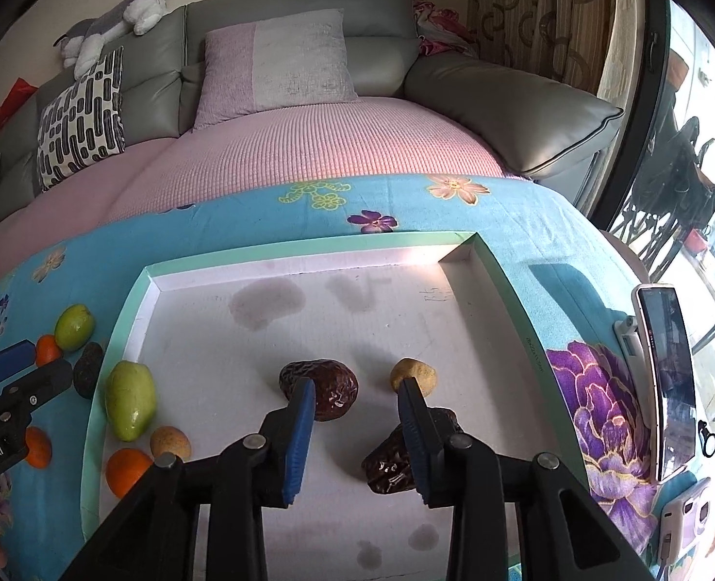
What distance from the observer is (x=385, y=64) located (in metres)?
0.71

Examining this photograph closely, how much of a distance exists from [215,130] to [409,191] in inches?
19.11

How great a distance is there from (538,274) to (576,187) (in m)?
0.41

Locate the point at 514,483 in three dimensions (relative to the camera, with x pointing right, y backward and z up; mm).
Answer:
(44, -61, -52)

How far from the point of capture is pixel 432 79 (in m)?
0.65

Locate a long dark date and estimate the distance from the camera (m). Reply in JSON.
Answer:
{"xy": [390, 464], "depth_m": 0.125}

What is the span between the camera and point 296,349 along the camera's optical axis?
19.5 cm

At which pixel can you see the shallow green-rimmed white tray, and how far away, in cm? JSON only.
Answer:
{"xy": [127, 325], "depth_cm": 18.3}

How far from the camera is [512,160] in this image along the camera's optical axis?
1.409 ft

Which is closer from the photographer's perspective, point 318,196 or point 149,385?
point 149,385

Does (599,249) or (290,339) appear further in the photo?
(599,249)

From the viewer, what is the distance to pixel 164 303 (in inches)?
8.76

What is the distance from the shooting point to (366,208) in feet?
1.00

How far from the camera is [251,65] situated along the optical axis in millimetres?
540

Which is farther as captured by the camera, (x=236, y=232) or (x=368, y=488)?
(x=236, y=232)

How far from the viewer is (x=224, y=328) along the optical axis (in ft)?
0.68

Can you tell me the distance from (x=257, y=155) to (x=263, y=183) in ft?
0.24

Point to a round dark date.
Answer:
[322,393]

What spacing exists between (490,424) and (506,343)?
6.2 centimetres

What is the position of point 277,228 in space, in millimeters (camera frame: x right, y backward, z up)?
(-79, -286, 63)
